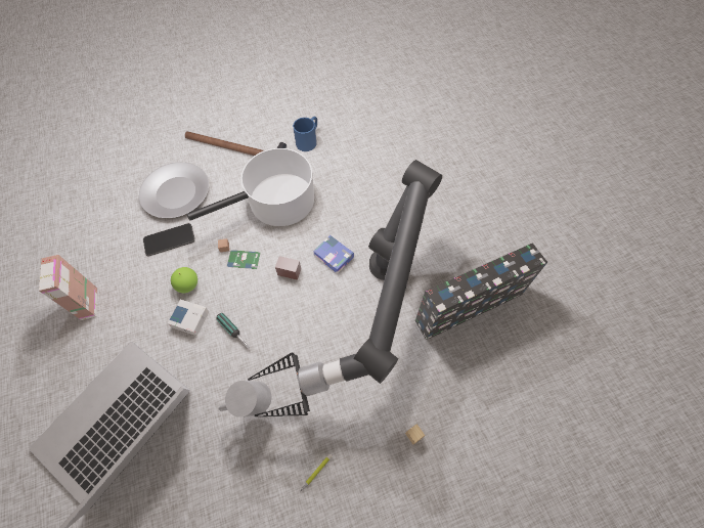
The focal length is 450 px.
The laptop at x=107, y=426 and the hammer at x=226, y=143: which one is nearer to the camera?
laptop
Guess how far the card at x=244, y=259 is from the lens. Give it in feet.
4.1
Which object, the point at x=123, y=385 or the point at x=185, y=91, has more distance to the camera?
point at x=185, y=91
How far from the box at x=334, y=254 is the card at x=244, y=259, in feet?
0.8
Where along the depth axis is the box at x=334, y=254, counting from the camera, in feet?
4.0
